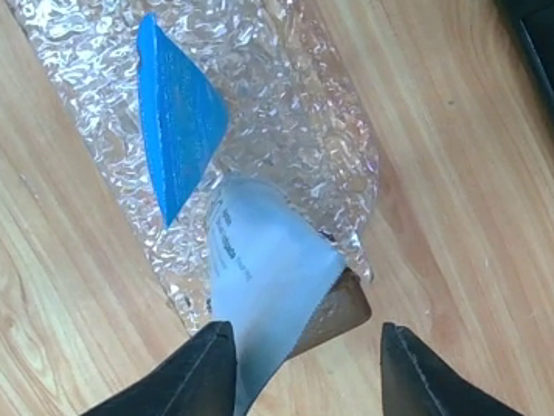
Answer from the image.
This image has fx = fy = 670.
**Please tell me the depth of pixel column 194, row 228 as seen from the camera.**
Around 0.248 m.

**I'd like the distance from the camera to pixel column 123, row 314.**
Around 0.327 m.

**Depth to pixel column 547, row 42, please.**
Around 0.281 m.

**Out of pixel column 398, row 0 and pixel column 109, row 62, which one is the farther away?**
Pixel column 398, row 0.

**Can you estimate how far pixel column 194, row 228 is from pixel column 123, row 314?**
Around 0.101 m.

